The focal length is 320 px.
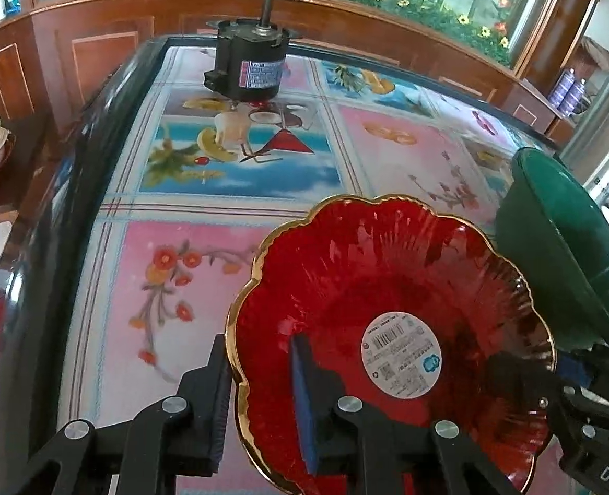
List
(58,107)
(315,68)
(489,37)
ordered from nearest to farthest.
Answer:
(315,68) → (58,107) → (489,37)

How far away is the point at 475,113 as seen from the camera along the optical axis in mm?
371

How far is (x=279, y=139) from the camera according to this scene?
21.4 cm

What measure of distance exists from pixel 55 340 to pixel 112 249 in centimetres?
5.3

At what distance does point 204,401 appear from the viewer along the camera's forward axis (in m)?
0.076

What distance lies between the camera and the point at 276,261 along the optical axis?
0.134 meters

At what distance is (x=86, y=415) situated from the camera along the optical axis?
9.1 centimetres

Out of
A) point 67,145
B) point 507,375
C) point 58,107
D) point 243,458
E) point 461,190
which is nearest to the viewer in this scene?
point 243,458

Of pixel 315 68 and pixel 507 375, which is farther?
pixel 315 68

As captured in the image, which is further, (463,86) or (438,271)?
(463,86)

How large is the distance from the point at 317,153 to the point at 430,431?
185 millimetres

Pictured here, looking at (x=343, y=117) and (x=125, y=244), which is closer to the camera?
(x=125, y=244)

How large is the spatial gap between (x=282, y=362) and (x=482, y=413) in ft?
0.343

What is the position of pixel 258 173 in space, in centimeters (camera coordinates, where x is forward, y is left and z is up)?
(18.9, 2.7, 4.5)

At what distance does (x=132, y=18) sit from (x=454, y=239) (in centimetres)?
100.6

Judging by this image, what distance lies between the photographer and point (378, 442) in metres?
0.064

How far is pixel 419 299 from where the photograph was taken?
0.530 feet

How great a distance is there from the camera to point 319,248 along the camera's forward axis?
151 millimetres

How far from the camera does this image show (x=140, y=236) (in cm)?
14.4

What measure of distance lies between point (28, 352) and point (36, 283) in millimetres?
34

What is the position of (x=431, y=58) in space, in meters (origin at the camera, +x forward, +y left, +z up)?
(0.934, -0.470, 0.664)

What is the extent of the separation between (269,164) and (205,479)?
17.3 cm

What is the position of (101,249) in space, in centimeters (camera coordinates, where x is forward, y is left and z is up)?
(13.4, 9.8, 0.0)
